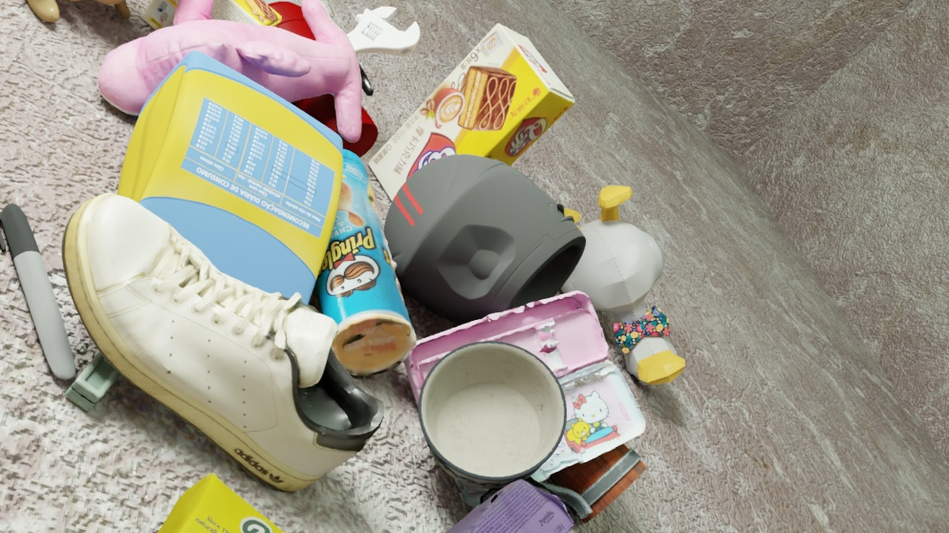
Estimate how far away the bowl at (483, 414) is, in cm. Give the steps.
Endpoints: (418, 414), (566, 414)
True size ~ 11.9 cm
Size in pixels = 566 - 418 = 148 px
Focal length ~ 880 px
Distance from the camera = focal length * true size / size in pixels = 880 * 11.9 / 148 = 70.8 cm
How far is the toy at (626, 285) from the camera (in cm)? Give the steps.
Endpoints: (598, 195), (684, 368)
True size ~ 25.8 cm
Size in pixels = sqrt((684 - 598)**2 + (368 - 195)**2) = 193 px
Distance from the camera = focal length * true size / size in pixels = 880 * 25.8 / 193 = 117.6 cm
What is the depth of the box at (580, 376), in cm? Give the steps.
Endpoints: (415, 398), (599, 319)
True size ~ 18.1 cm
Size in pixels = sqrt((599 - 415)**2 + (398 - 319)**2) = 200 px
Distance from the camera = focal length * true size / size in pixels = 880 * 18.1 / 200 = 79.6 cm
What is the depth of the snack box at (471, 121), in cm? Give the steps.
Endpoints: (537, 49), (389, 199)
True size ~ 23.8 cm
Size in pixels = sqrt((537 - 389)**2 + (199 - 49)**2) = 211 px
Distance from the camera = focal length * true size / size in pixels = 880 * 23.8 / 211 = 99.3 cm
